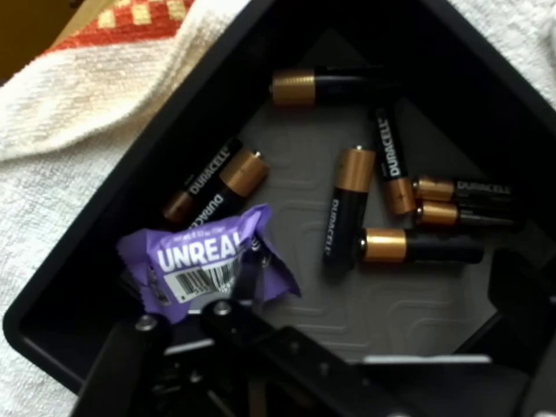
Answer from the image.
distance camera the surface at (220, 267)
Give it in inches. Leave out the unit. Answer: 5.9
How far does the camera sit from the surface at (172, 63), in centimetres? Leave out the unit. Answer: 15.7
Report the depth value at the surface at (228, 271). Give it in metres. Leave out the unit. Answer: 0.149
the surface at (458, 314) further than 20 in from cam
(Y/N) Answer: N.
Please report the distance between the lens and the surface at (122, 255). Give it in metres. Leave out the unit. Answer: 0.159
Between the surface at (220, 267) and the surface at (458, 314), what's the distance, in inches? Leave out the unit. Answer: 4.3
